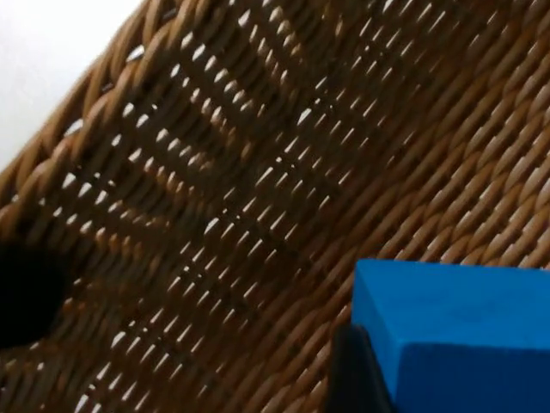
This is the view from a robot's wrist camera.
1. How far into the scene is the spot at pixel (418,396), counting from the camera in inches?
3.6 inches
2. How far off is the spot at pixel (326,306) from whoever took this picture in inches?
7.8 inches
3. farther from camera: the spot at pixel (262,360) or the spot at pixel (482,340)?
The spot at pixel (262,360)
4. Range to the spot at pixel (330,223) in inches?
7.9 inches
5. Depth of the spot at pixel (209,371) from the viewer in inches?
7.7 inches
6. Could you work out the distance between the spot at pixel (326,306) and the spot at pixel (530,134) in inches?
4.0 inches
7. Depth reading at the spot at pixel (530,134) in inches?
7.9 inches
8. Please estimate how far the spot at pixel (330,223) lies from the spot at pixel (209,371). (Unit: inches)
2.8 inches
